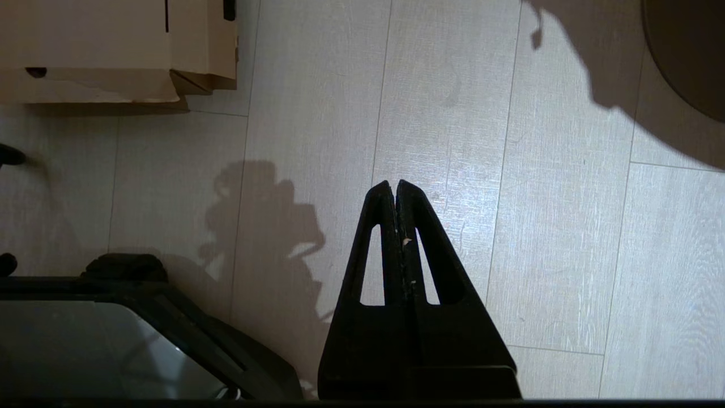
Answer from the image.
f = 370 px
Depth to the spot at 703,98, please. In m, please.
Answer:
The spot at 703,98 sits about 0.609 m away.
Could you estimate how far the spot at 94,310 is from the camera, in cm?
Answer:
That's 33.0 cm.
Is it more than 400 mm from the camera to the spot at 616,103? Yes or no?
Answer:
Yes
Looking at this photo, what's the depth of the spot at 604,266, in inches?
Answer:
24.5 in from the camera.
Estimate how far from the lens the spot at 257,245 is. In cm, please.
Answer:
Depth: 61.0 cm.
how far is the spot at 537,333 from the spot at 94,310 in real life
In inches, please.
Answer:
Roughly 25.0 in in a straight line.
